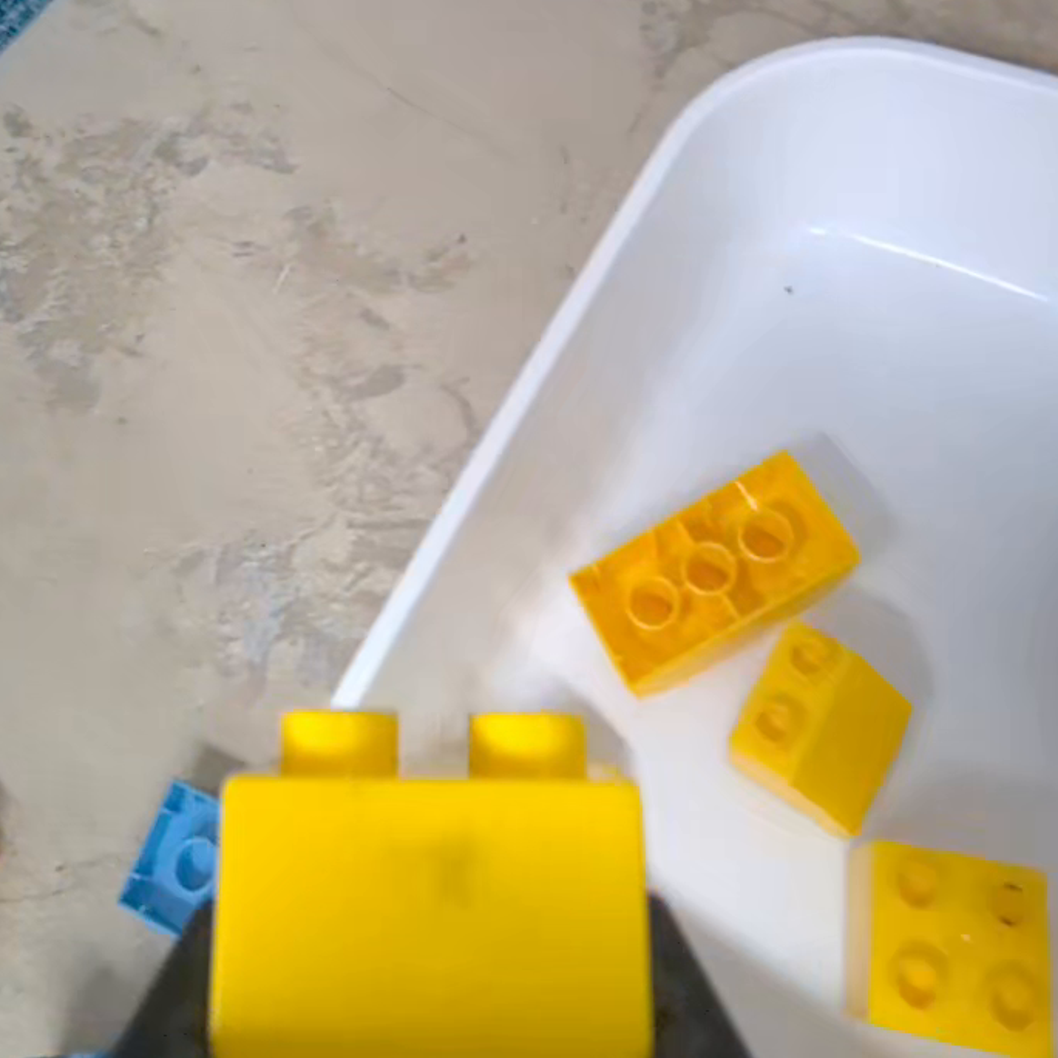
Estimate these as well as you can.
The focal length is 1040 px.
### Were this image turned on its side clockwise, would the blue lego at (169, 870) be shown above or below the yellow lego at (745, 553)?
Above

### After spinning the image half a turn, is the blue lego at (169, 870) on the left-hand side?
No

### Measured horizontally, which side edge of the photo is a longer distance from the yellow lego at (745, 553): left or right?
Left

